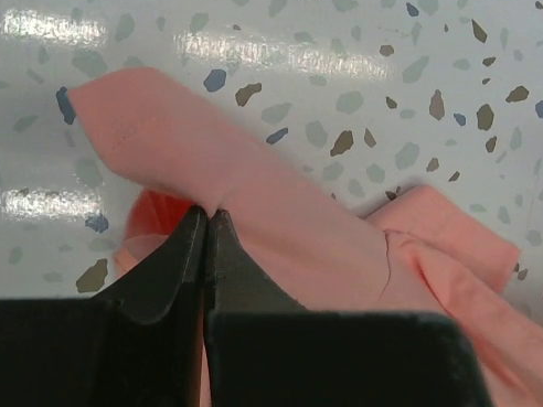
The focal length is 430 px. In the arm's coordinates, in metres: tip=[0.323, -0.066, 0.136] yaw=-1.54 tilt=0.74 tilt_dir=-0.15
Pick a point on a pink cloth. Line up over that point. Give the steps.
Pink cloth: pixel (421, 255)
Where the gripper would land: (184, 161)
Gap right in the image: about 0.152 m
Gap up in the image: about -0.062 m
Image right, in the arm's axes = (cos(yaw), sin(yaw)) = (cos(-1.54), sin(-1.54)) = (0.031, -1.000)
Image up, in the arm's axes = (-sin(yaw), cos(yaw)) = (1.000, 0.031)
Move = gap right * image right + gap up * image up = 0.152 * (0.031, -1.000) + (-0.062) * (1.000, 0.031) = (-0.057, -0.154) m
New position = tip + move = (0.323, -0.066) + (-0.057, -0.154) = (0.266, -0.220) m
Distance to move = sqrt((-0.057)^2 + (-0.154)^2) = 0.164 m
Lined up already (within 0.02 m)? 0.164 >= 0.02, so no
